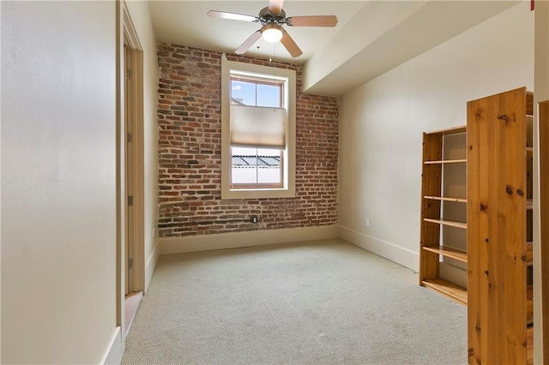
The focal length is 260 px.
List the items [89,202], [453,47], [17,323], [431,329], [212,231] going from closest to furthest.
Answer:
[17,323] → [89,202] → [431,329] → [453,47] → [212,231]

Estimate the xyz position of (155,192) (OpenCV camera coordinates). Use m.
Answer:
(-1.64, 0.14, 3.58)

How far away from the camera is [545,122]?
0.82 m

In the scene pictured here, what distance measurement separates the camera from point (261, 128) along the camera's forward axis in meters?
4.36

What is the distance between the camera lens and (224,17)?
2.49 metres

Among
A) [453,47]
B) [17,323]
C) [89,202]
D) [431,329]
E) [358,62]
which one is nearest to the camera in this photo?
[17,323]

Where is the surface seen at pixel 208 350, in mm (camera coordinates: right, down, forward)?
(-452, 1146, 1757)

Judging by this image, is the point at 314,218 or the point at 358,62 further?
the point at 314,218

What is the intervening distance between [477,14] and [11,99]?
340 centimetres

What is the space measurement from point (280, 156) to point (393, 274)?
2558 millimetres

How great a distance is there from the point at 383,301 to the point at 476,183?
1.37 m

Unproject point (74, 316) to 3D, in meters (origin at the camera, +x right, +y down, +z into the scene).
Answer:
(-0.85, 0.57, 1.09)

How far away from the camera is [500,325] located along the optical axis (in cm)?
156

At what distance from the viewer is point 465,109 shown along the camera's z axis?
2.71 metres

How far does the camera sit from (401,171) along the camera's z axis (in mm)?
3482

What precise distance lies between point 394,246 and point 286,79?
10.4 feet

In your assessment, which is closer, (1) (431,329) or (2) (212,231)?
(1) (431,329)

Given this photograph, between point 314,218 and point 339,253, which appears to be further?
point 314,218

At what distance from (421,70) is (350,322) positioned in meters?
3.00

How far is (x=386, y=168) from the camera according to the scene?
377 cm

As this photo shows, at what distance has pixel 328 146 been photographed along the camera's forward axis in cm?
489

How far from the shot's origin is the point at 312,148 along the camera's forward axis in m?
4.76

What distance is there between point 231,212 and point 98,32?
10.3 ft
